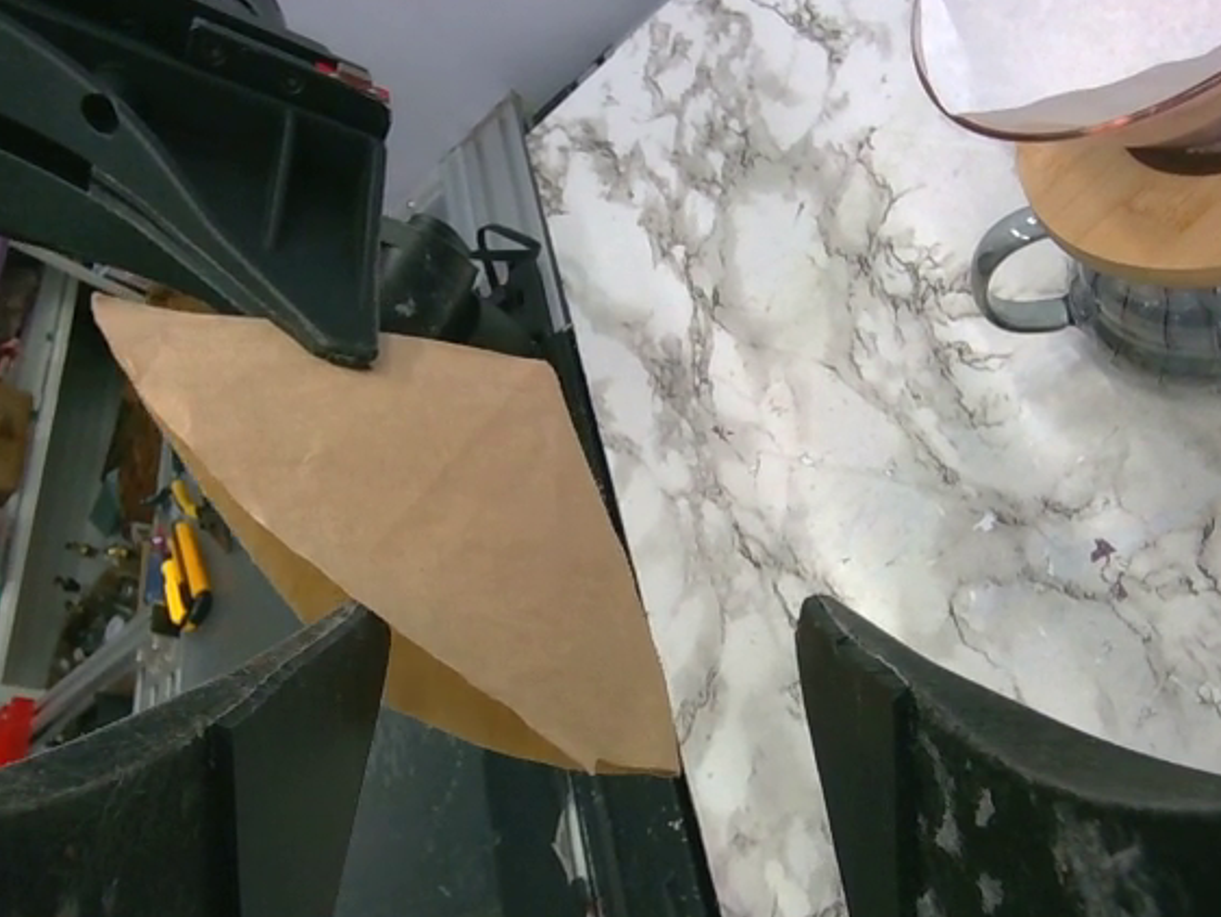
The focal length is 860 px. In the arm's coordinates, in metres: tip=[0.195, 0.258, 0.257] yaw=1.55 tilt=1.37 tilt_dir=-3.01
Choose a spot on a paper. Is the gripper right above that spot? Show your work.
Paper: at (420, 487)
Where the gripper would land: (588, 615)
Offset right in the image ≈ -0.022 m
Offset up in the image ≈ 0.024 m
Image right, in the arm's axes = (cos(yaw), sin(yaw)) = (cos(1.55), sin(1.55)) = (0.021, 1.000)
Image up, in the arm's axes = (-sin(yaw), cos(yaw)) = (-1.000, 0.021)
Move = offset right × image right + offset up × image up = -0.022 × (0.021, 1.000) + 0.024 × (-1.000, 0.021) = (-0.024, -0.021) m
New position = tip + move = (0.195, 0.258) + (-0.024, -0.021) = (0.171, 0.237) m
Length of the move = √((-0.024)² + (-0.021)²) = 0.032 m
Lined up (within 0.02 m)? 0.032 ≥ 0.02, so no
